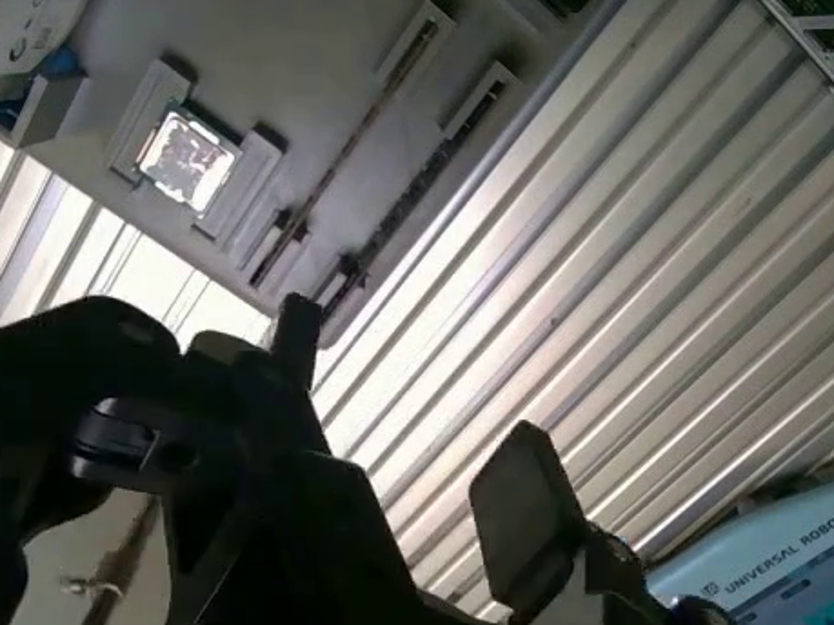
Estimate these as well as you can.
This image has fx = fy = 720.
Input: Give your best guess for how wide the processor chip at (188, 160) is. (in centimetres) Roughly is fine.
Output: 3
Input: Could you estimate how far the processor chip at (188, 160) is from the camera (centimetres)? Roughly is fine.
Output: 31
